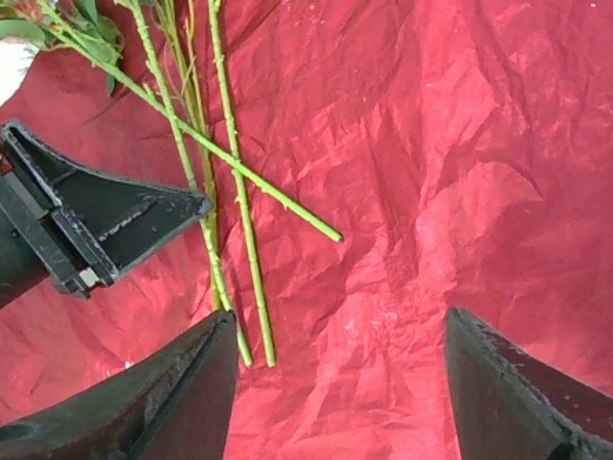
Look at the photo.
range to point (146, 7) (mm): 462
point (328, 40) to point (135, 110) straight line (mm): 166
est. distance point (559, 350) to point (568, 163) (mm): 95
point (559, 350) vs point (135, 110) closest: point (559, 350)
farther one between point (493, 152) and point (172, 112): point (172, 112)
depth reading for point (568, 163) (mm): 292
